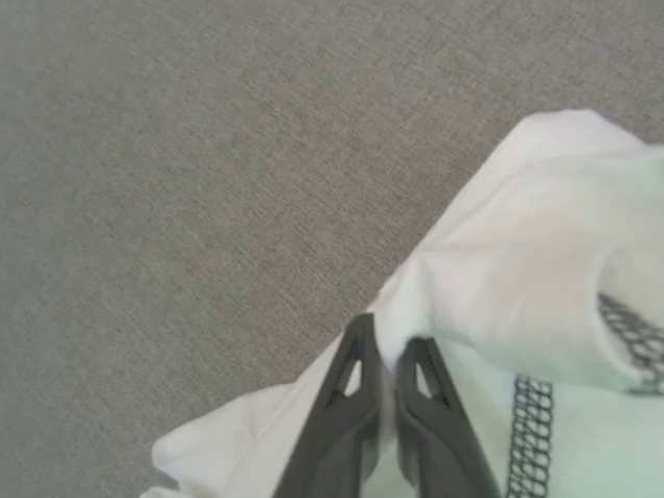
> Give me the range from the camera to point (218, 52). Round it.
22 cm.
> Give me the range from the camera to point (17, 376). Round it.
21 cm.
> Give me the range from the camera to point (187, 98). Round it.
21 cm.
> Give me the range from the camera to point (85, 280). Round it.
21 cm.
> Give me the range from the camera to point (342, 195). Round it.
18 cm.
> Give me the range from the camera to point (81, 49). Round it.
25 cm.
